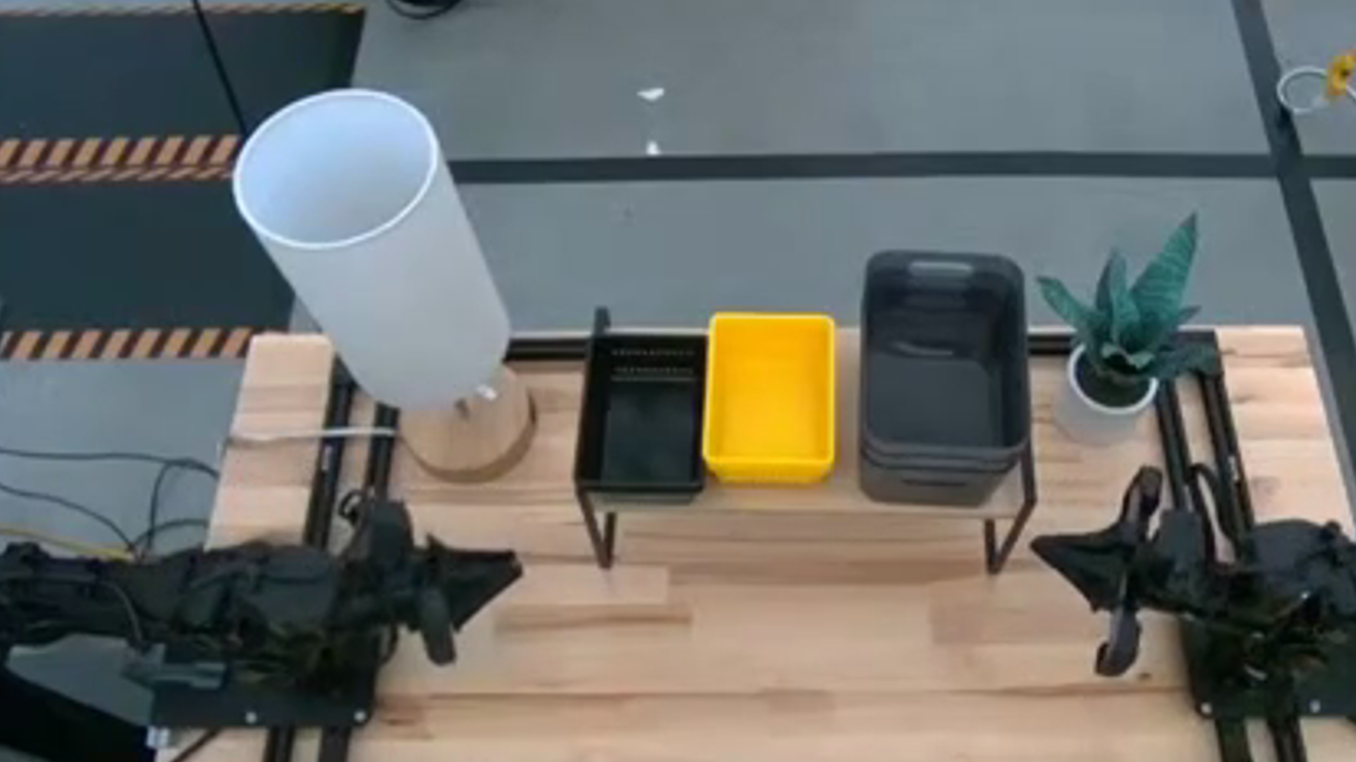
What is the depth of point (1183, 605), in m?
0.865
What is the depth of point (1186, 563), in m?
0.804
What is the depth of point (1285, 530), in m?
0.793
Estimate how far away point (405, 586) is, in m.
0.879
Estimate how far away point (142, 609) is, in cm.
83.4
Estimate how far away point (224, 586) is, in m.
0.838
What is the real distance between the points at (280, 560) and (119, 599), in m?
0.172
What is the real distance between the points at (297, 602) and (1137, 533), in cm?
67.1
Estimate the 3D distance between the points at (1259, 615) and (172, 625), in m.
0.872
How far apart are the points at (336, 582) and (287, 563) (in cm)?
8.1
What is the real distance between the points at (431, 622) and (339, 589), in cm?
9.7
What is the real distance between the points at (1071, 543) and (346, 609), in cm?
60.9
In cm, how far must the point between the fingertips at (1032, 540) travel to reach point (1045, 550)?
1.6
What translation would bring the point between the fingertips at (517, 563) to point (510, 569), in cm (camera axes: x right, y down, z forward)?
-0.1, 0.5, -2.0
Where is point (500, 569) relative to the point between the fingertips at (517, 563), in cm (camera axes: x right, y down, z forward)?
-0.8, 0.4, -2.7
